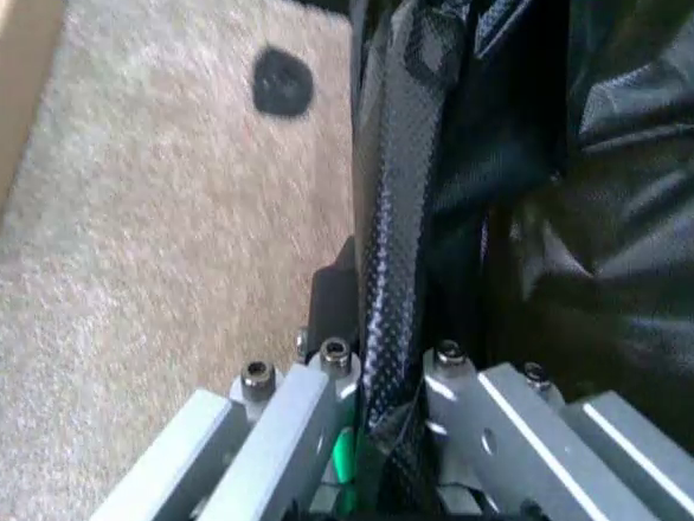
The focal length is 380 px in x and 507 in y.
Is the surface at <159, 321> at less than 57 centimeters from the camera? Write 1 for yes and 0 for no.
1

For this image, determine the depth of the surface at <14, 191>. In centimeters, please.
29.8 centimeters or so.

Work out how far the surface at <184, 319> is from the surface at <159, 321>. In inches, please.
About 0.7 inches apart.

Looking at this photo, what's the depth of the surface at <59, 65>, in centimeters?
Roughly 33.2 centimeters.

